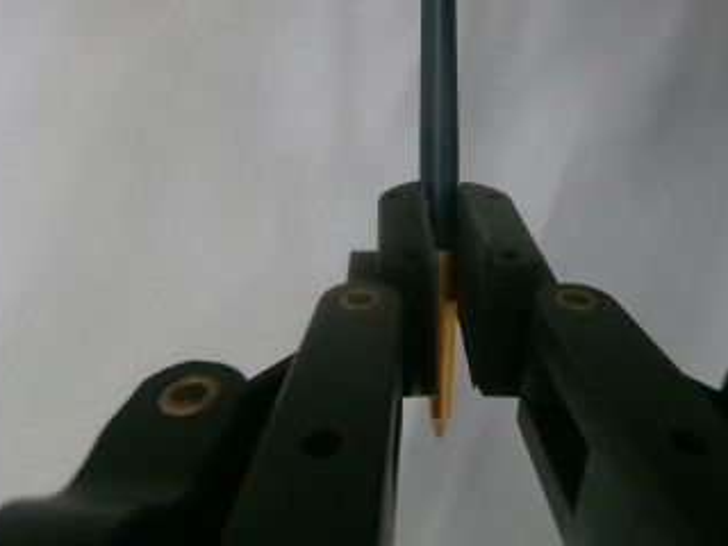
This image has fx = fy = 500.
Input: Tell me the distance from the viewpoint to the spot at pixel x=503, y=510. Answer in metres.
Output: Roughly 0.15 metres
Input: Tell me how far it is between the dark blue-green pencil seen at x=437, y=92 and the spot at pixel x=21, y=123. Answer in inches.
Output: Roughly 6 inches
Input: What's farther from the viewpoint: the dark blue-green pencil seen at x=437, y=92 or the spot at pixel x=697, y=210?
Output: The spot at pixel x=697, y=210
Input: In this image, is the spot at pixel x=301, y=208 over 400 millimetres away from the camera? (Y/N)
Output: N
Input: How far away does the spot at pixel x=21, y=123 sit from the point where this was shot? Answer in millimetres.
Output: Roughly 172 millimetres
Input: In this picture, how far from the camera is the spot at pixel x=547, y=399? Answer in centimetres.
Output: Roughly 7 centimetres
